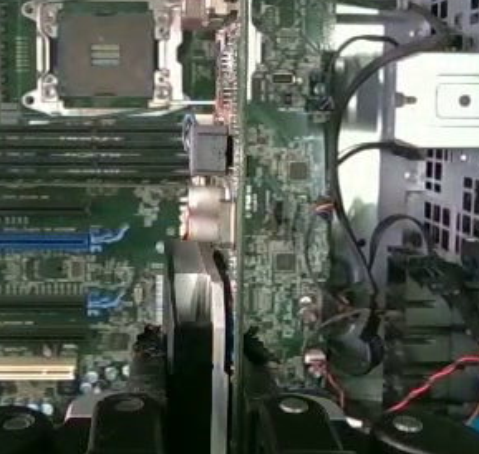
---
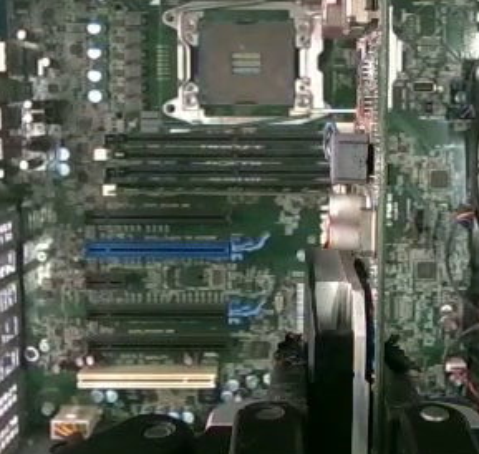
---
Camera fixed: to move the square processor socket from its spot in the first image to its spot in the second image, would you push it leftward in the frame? No
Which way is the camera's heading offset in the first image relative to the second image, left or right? Right
